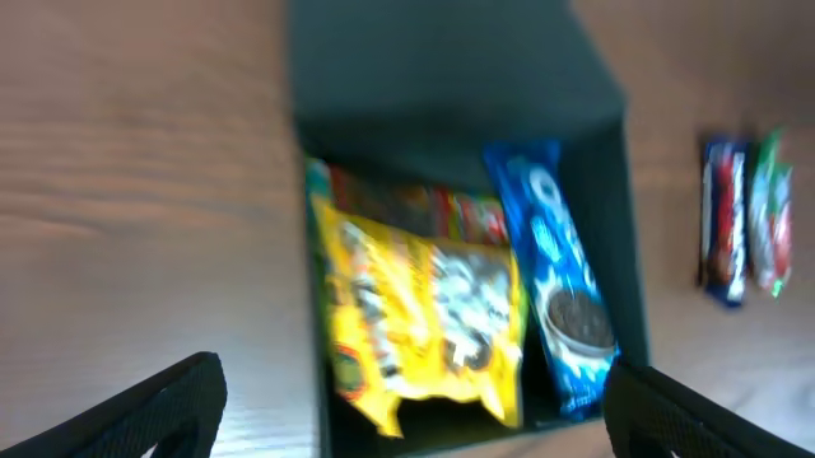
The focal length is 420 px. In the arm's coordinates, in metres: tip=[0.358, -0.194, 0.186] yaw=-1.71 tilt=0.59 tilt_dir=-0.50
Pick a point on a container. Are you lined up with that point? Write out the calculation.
Container: pixel (428, 78)
Where the gripper would land: (355, 318)
Offset right in the image ≈ 0.039 m
Offset up in the image ≈ 0.132 m
Image right, in the arm's axes = (cos(yaw), sin(yaw)) = (cos(-1.71), sin(-1.71)) = (-0.139, -0.990)
Image up, in the arm's axes = (-sin(yaw), cos(yaw)) = (0.990, -0.139)
Move = offset right × image right + offset up × image up = 0.039 × (-0.139, -0.990) + 0.132 × (0.990, -0.139) = (0.125, -0.057) m
New position = tip + move = (0.358, -0.194) + (0.125, -0.057) = (0.483, -0.251) m
Distance to move = √(0.125² + (-0.057)²) = 0.137 m
Lined up (within 0.02 m)? 0.137 ≥ 0.02, so no
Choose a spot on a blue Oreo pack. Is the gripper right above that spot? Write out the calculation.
Blue Oreo pack: pixel (522, 164)
Where the gripper would land: (355, 318)
Offset right in the image ≈ 0.120 m
Offset up in the image ≈ 0.098 m
Image right, in the arm's axes = (cos(yaw), sin(yaw)) = (cos(-1.71), sin(-1.71)) = (-0.139, -0.990)
Image up, in the arm's axes = (-sin(yaw), cos(yaw)) = (0.990, -0.139)
Move = offset right × image right + offset up × image up = 0.120 × (-0.139, -0.990) + 0.098 × (0.990, -0.139) = (0.080, -0.132) m
New position = tip + move = (0.358, -0.194) + (0.080, -0.132) = (0.438, -0.326) m
Distance to move = √(0.080² + (-0.132)²) = 0.154 m
Lined up (within 0.02 m)? 0.154 ≥ 0.02, so no
